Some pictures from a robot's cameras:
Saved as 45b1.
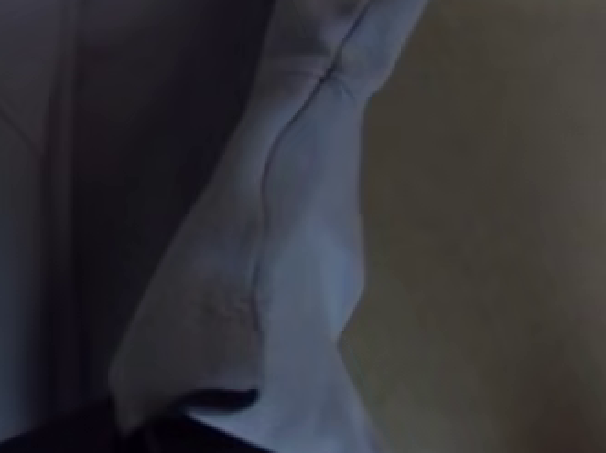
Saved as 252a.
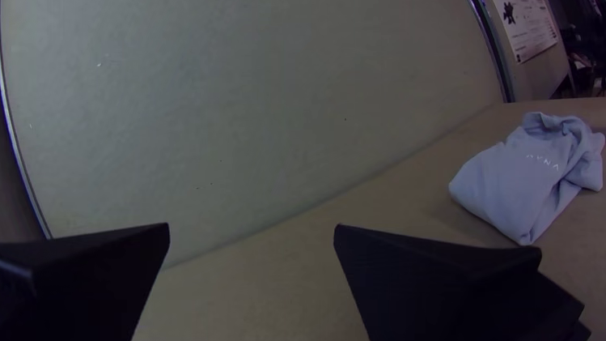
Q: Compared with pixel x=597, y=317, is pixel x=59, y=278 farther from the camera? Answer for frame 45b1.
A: No.
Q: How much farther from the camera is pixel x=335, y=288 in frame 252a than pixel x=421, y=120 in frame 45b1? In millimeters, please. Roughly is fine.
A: 46
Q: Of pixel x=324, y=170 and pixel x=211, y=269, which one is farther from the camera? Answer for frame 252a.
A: pixel x=324, y=170
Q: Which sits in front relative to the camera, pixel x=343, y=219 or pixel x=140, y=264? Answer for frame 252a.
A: pixel x=140, y=264
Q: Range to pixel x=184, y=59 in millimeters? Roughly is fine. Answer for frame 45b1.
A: 220
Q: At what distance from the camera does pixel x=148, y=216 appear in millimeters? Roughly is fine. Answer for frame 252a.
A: 506
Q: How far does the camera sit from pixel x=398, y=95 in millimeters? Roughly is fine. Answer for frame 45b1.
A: 247
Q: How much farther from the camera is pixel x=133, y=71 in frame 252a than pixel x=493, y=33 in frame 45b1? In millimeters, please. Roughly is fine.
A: 193
